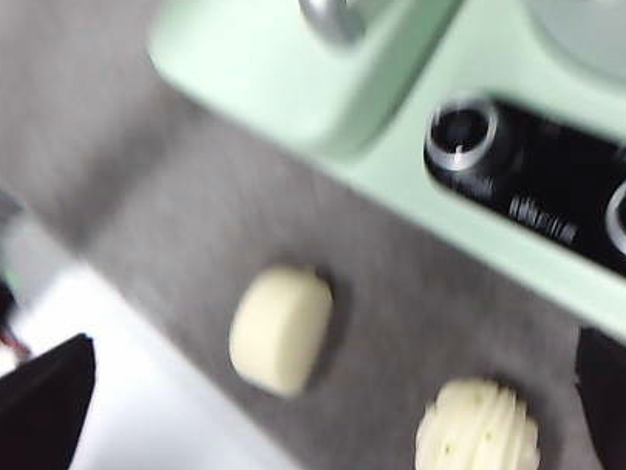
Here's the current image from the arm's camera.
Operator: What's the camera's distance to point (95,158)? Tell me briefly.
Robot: Depth: 54.5 cm.
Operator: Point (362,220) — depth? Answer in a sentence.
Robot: I'd say 39.6 cm.
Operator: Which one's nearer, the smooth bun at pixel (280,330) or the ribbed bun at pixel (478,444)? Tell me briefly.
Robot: The ribbed bun, it seems.
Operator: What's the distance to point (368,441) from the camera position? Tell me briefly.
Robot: Looks like 36.0 cm.
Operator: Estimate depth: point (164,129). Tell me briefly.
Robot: About 51.0 cm from the camera.
